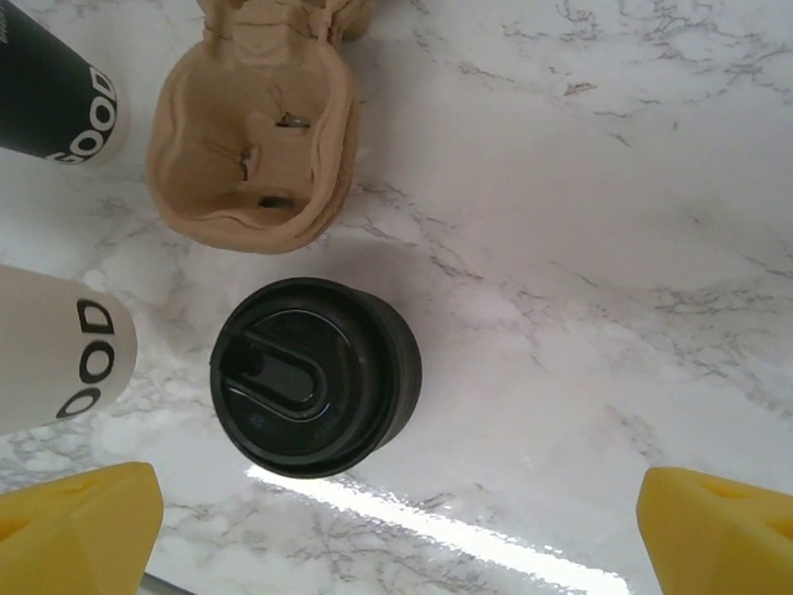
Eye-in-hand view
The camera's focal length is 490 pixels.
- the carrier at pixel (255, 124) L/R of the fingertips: Left.
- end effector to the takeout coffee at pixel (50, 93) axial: 8.4 inches.
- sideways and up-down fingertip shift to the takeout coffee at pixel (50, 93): Left 7.5 inches / up 2.6 inches.
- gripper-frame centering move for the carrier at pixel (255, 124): Left 3.2 inches / up 1.9 inches.
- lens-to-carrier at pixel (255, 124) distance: 10.8 inches.
